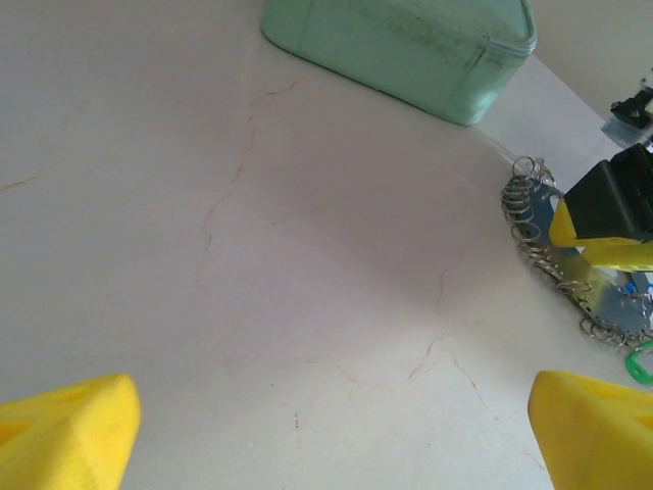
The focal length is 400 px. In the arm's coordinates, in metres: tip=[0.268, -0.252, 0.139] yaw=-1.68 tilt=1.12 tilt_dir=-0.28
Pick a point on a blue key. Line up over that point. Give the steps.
Blue key: at (631, 289)
Going straight down, the gripper lands at: (248, 468)
Offset right in the picture ≈ 0.312 m
Offset up in the picture ≈ 0.145 m
Picture right, in the arm's axes = (cos(yaw), sin(yaw)) = (cos(-1.68), sin(-1.68)) = (-0.109, -0.994)
Picture up, in the arm's axes = (-sin(yaw), cos(yaw)) = (0.994, -0.109)
Move = offset right × picture right + offset up × picture up = 0.312 × (-0.109, -0.994) + 0.145 × (0.994, -0.109) = (0.110, -0.326) m
Goal = tip + move = (0.268, -0.252) + (0.110, -0.326) = (0.378, -0.578) m
Length of the move = √(0.110² + (-0.326)²) = 0.344 m
Lined up already (within 0.02 m)? 0.344 ≥ 0.02, so no
